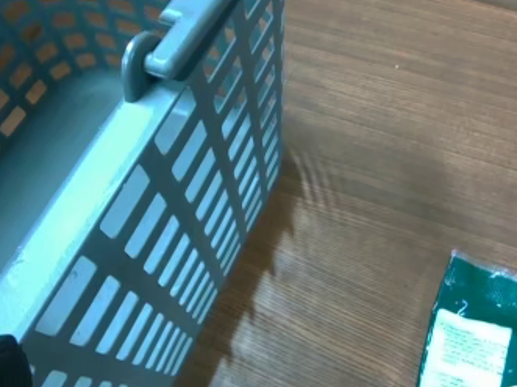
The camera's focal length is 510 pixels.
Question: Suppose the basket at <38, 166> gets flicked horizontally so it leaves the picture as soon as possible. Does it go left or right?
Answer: Left.

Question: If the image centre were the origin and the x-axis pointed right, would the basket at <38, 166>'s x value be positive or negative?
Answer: Negative.

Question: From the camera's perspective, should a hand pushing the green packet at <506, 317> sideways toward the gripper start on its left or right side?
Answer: Right.

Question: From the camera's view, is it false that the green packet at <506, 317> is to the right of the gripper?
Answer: No.

